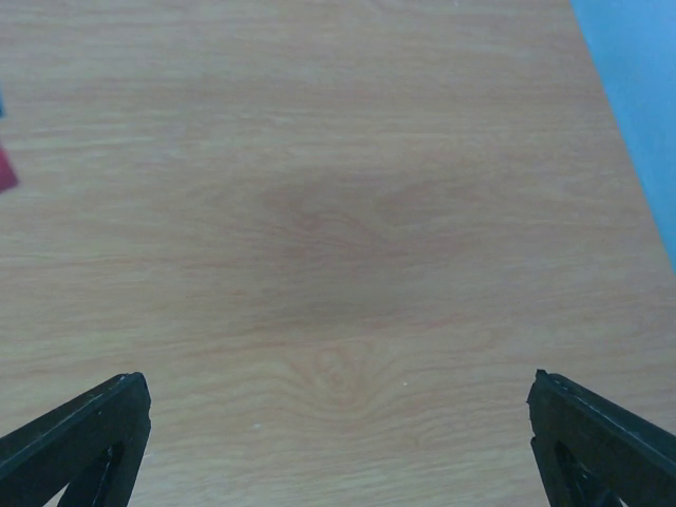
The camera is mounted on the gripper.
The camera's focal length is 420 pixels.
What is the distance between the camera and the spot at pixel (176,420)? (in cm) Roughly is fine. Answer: Roughly 22cm.
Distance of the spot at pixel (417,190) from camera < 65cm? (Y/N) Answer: Y.
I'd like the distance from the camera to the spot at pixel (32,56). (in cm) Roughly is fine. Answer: Roughly 29cm.
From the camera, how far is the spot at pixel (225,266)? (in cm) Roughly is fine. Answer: Roughly 26cm.
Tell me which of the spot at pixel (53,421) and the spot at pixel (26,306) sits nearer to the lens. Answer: The spot at pixel (53,421).
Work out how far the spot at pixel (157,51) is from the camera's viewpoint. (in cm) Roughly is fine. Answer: Roughly 30cm.
